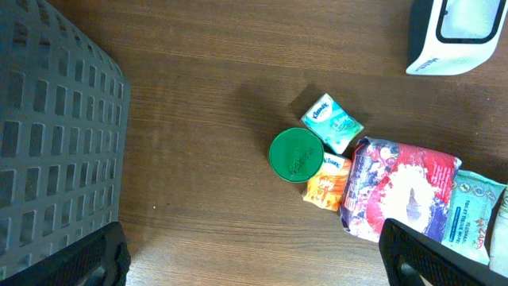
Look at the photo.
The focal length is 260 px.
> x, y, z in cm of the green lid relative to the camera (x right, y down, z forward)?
[5.1, 1.0, 31.0]
